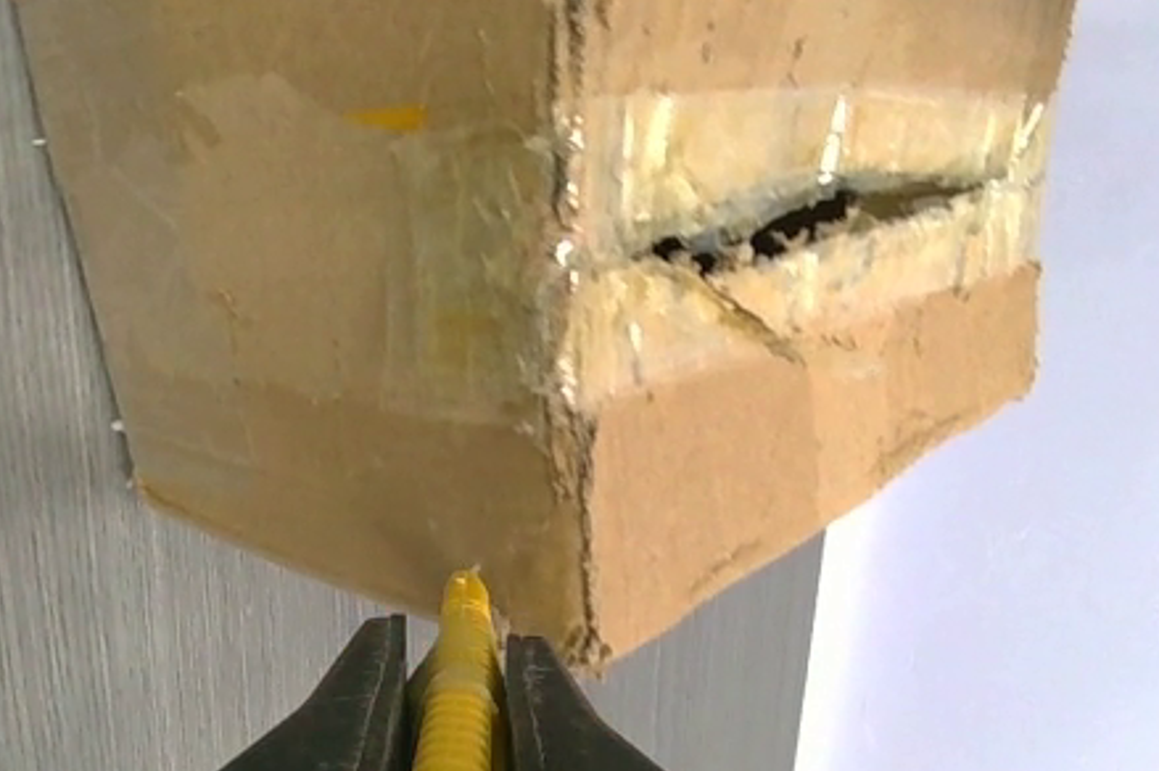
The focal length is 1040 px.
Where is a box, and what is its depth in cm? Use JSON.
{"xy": [542, 236], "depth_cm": 16.3}
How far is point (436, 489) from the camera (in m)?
0.20
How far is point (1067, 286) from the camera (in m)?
0.61
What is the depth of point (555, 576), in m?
0.18
